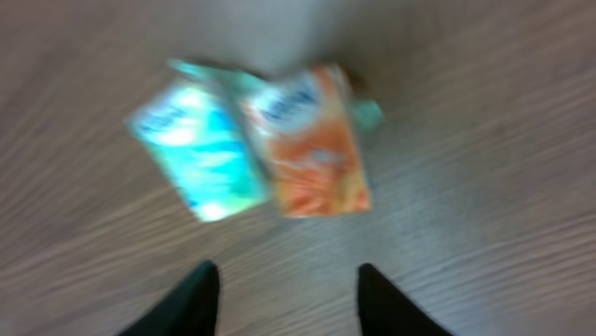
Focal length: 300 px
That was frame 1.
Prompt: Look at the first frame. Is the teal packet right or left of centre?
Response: Left

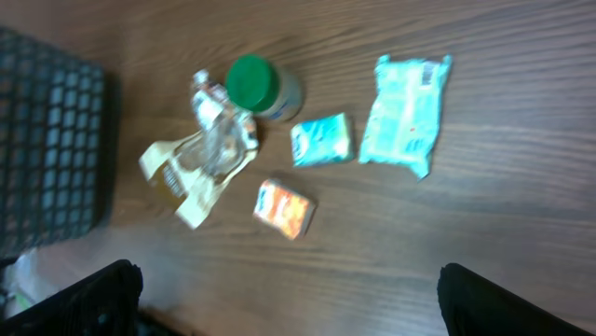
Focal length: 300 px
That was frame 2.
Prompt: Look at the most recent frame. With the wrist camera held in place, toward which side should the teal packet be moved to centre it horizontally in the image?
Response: Left

